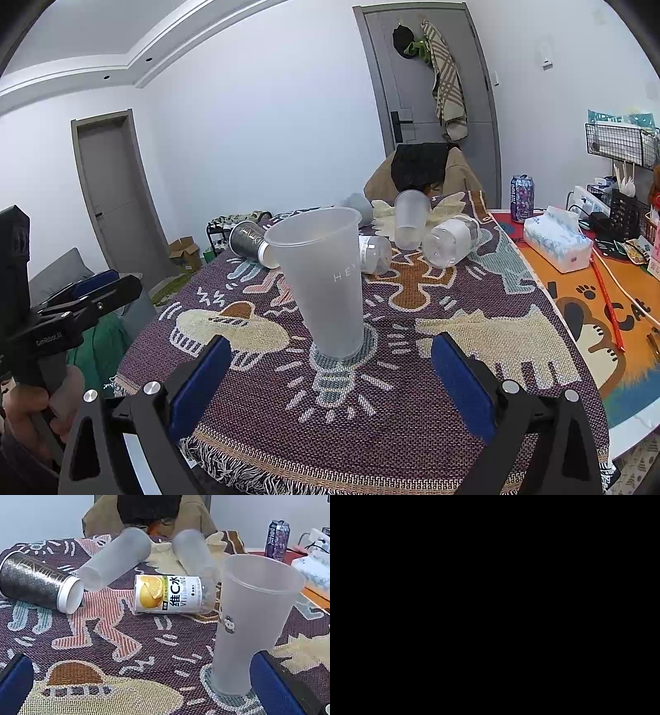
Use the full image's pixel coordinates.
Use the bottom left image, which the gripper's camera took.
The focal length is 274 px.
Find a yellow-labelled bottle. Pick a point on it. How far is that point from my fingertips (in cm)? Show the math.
Where the fingertips would meet: at (140, 649), depth ≈ 13.1 cm
Yellow-labelled bottle: at (172, 594), depth ≈ 41.6 cm
Forward = object depth - fingertip depth = 41.6 - 13.1 = 28.5 cm
Right of the fingertips ≈ 4.8 cm
Down from the fingertips ≈ -1.1 cm
Total distance = √(forward² + right² + down²) = √(28.5² + 4.8² + (-1.1)²) = 28.9 cm
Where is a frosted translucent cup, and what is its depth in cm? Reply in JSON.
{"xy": [251, 625], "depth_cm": 23.2}
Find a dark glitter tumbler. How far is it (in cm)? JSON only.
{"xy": [39, 582], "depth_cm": 40.8}
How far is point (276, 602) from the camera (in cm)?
21.5
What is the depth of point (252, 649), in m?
0.245
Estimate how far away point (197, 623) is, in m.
0.422
